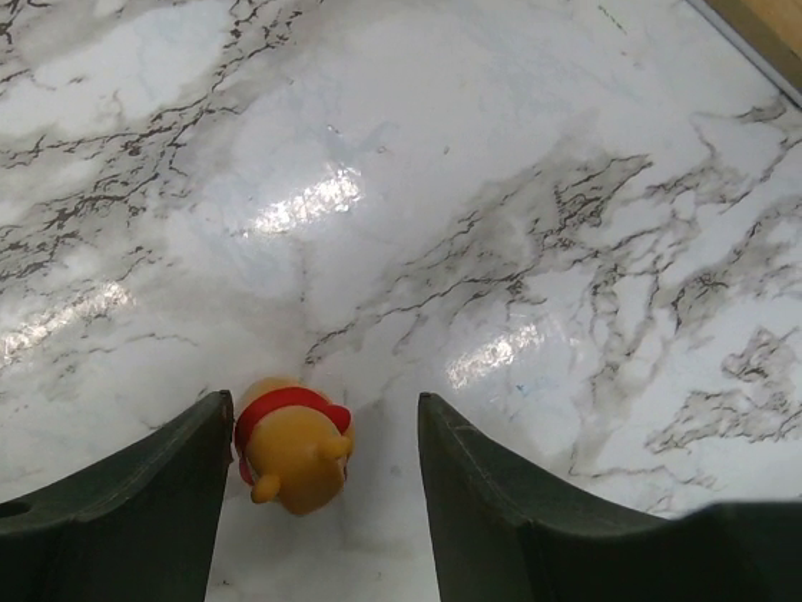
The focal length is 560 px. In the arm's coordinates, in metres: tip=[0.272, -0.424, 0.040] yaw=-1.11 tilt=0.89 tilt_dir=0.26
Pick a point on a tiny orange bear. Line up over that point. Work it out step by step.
Tiny orange bear: pixel (294, 437)
Going straight down, the gripper lands at: (323, 408)
Gap right in the image ≈ -0.013 m
Gap up in the image ≈ -0.003 m
Image right, in the arm's axes = (cos(yaw), sin(yaw)) = (cos(-1.11), sin(-1.11)) = (0.445, -0.896)
Image up, in the arm's axes = (-sin(yaw), cos(yaw)) = (0.896, 0.445)
Move = gap right × image right + gap up × image up = -0.013 × (0.445, -0.896) + (-0.003) × (0.896, 0.445) = (-0.008, 0.010) m
New position = tip + move = (0.272, -0.424) + (-0.008, 0.010) = (0.264, -0.414) m
Length of the move = √((-0.008)² + 0.010²) = 0.013 m
Lined up before the move (within 0.02 m)? 0.013 < 0.02, so yes
